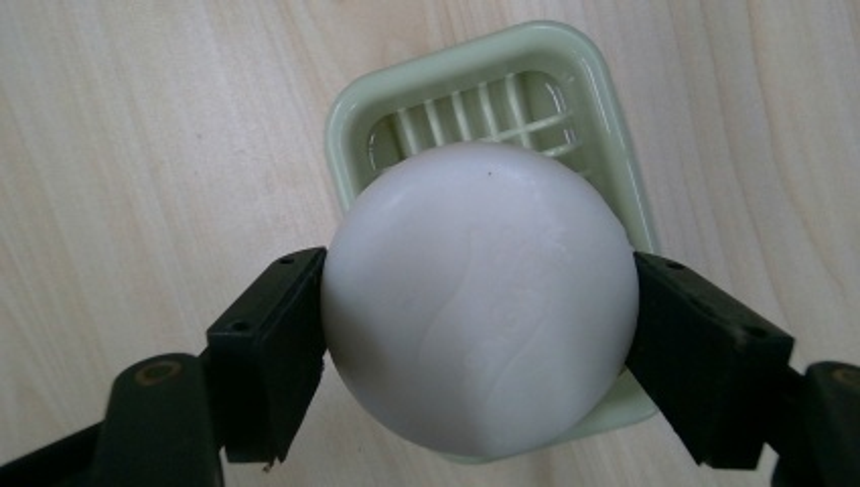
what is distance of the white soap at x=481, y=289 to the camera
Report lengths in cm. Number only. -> 7.7
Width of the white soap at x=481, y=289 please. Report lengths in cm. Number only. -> 6.0
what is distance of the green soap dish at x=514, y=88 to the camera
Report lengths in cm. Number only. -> 13.5
